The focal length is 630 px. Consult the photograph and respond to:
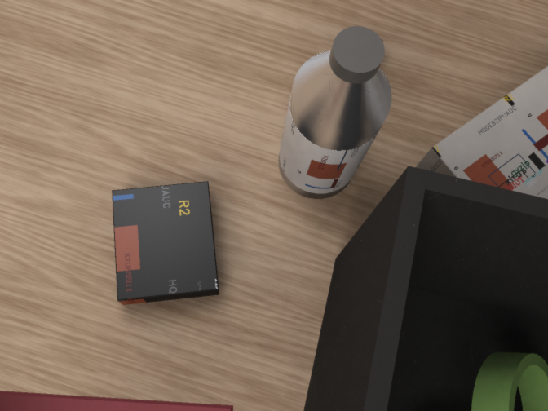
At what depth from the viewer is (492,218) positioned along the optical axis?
31.5cm

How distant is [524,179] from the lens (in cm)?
47.4

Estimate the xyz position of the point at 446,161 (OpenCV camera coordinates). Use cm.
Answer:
(12.9, -3.3, 47.4)

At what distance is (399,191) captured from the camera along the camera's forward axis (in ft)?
1.011

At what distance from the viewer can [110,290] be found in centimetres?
49.4

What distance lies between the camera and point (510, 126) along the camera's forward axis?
48.6cm

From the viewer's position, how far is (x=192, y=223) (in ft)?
1.593

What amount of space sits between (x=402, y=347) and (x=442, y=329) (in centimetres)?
3.6

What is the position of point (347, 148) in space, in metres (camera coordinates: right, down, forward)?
(0.049, -0.038, 0.418)

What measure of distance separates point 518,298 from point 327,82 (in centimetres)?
21.6

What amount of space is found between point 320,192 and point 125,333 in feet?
0.626

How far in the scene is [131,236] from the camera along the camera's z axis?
479 millimetres

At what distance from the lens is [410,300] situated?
0.504 metres

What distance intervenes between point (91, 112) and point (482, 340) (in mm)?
373

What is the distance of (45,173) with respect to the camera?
20.38 inches

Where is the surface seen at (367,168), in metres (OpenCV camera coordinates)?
(0.080, -0.032, 0.537)
